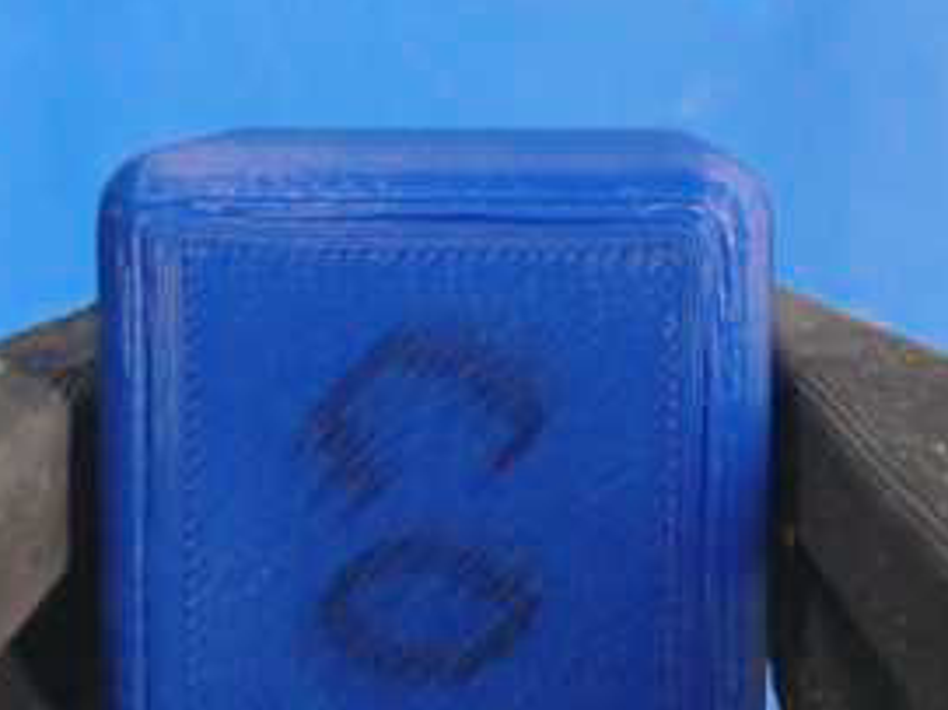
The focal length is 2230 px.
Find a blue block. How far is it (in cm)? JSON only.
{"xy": [435, 480], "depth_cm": 12.8}
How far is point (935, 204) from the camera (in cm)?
36.3
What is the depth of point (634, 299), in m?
0.13
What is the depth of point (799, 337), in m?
0.14
